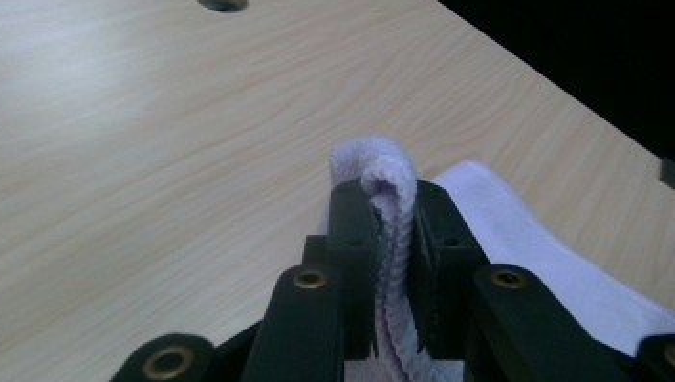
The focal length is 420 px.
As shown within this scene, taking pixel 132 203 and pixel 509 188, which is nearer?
pixel 132 203

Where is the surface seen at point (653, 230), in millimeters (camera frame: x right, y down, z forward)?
(284, 35, 365)

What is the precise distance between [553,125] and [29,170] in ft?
1.451

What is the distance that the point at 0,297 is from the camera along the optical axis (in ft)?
0.653

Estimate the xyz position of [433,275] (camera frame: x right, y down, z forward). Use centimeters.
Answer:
(1.8, 1.6, 7.7)

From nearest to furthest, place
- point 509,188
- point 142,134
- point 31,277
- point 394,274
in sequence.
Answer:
point 394,274, point 31,277, point 142,134, point 509,188

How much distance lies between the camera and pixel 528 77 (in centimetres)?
46.4

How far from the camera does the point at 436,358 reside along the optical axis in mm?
81

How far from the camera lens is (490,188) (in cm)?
32.1

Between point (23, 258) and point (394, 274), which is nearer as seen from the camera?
point (394, 274)

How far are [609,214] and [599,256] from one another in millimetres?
56

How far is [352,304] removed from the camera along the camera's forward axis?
0.076 meters

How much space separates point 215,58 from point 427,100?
7.53 inches

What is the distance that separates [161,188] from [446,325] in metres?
0.221

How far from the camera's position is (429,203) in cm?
9.3

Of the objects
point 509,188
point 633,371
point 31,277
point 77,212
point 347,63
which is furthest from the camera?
point 347,63

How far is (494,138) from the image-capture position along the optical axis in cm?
37.7

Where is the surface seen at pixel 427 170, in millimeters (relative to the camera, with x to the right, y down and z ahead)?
(72, -16, 328)

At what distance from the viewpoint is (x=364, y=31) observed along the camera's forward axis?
424 millimetres

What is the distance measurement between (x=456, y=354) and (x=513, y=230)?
24.7 centimetres

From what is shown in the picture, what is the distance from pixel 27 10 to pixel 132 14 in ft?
0.235

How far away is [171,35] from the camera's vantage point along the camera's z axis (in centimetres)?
34.1

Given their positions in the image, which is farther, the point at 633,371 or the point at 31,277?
the point at 31,277
